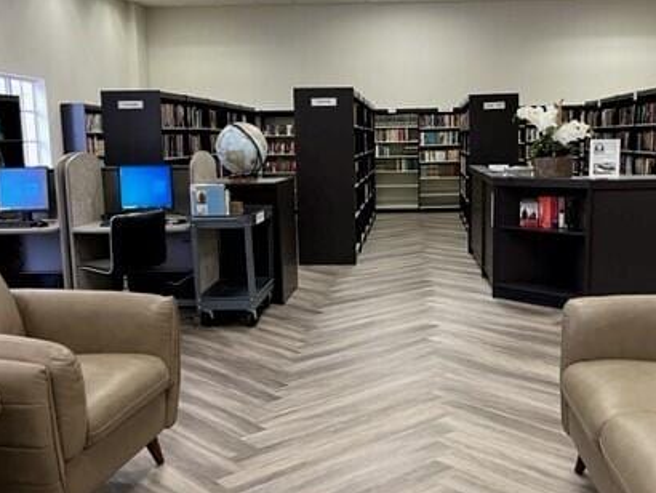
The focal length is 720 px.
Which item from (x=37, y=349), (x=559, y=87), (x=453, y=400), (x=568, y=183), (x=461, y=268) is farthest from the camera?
(x=559, y=87)

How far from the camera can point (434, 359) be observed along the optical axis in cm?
443

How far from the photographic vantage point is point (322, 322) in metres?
5.43

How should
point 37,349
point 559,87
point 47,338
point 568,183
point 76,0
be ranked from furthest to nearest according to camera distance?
point 559,87, point 76,0, point 568,183, point 47,338, point 37,349

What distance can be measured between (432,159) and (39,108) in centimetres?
666

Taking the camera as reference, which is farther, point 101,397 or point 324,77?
point 324,77

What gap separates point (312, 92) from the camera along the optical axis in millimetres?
7520

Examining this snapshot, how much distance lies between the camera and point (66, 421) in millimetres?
2277

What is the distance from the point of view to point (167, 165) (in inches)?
226

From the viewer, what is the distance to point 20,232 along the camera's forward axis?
5299 millimetres

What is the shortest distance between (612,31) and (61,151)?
9256 mm

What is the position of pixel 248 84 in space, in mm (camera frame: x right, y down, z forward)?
(-1416, -2930, 13126)

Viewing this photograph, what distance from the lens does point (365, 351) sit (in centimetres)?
466

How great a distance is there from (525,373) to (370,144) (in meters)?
7.40

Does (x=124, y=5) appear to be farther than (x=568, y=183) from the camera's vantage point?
Yes

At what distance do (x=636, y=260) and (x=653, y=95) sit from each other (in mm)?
4318

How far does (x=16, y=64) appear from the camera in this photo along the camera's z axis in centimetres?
893

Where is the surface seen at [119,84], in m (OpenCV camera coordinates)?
(-3.38, -2.64, 11.98)

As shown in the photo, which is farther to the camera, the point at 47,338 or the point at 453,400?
the point at 453,400

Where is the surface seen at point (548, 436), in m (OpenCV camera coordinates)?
(1.00, 0.87, 3.21)

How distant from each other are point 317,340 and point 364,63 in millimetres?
8951

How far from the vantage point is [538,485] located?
9.05 feet

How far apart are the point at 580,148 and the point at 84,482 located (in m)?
8.85
